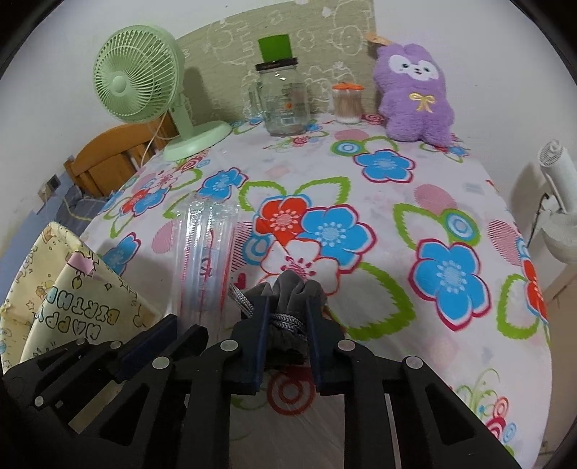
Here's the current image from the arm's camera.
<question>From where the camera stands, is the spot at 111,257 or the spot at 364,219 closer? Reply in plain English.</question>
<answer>It's the spot at 364,219.</answer>
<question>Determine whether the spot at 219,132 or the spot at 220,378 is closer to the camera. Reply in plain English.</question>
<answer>The spot at 220,378 is closest.</answer>
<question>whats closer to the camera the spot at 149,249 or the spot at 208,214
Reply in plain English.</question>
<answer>the spot at 208,214</answer>
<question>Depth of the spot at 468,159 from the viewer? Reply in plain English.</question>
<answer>Somewhere near 24.5 centimeters.</answer>
